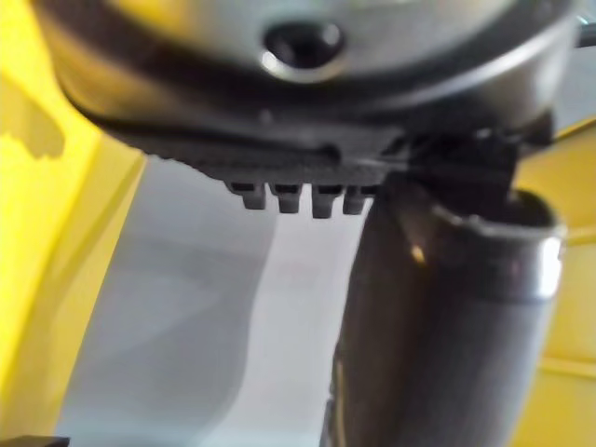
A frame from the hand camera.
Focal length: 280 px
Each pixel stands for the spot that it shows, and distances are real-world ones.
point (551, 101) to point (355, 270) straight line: 2 inches
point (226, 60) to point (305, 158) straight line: 1 inch
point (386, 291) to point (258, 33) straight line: 2 inches
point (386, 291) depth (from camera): 2 inches
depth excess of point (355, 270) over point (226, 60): 1 inch
